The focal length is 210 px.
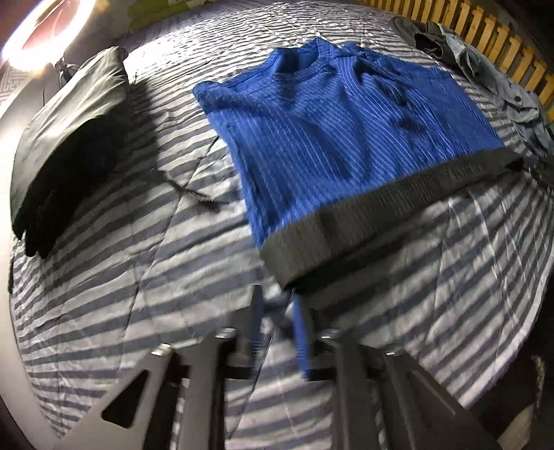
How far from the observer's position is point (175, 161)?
18.1 cm

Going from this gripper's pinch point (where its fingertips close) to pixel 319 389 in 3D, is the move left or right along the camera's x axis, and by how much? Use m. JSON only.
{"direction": "right", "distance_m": 0.029}

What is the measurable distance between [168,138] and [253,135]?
0.101 m

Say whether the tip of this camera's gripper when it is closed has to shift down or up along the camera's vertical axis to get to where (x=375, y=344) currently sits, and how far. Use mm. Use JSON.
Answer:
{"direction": "down", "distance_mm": 43}

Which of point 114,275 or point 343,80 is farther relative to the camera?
point 343,80

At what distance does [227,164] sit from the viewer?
17.4 cm

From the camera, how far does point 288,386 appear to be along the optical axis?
12.1cm

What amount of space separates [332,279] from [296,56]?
29.1 cm

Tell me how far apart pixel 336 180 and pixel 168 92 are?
0.877 feet

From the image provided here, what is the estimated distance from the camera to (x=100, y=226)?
0.535ft

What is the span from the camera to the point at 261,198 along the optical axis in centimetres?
15.6

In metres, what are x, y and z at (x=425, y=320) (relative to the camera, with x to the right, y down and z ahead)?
(0.117, 0.066, 0.129)

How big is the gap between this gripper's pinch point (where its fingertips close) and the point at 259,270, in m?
0.023

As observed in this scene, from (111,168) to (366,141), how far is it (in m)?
0.278

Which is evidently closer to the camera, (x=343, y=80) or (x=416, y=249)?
(x=416, y=249)

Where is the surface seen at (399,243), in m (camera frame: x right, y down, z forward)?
(0.096, 0.006, 0.149)

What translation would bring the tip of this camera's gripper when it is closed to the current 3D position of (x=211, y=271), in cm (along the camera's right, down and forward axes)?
(-4.8, -0.9, 1.8)

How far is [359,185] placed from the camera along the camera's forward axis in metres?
0.162

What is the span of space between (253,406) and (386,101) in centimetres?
31.9

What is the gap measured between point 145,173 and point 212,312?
0.151m

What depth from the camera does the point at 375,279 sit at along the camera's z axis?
0.466 feet

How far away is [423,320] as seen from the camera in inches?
5.09

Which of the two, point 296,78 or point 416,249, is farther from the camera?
point 296,78

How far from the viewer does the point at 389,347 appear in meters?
0.127

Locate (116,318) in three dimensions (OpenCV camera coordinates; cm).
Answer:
(-14.3, 7.3, 13.9)
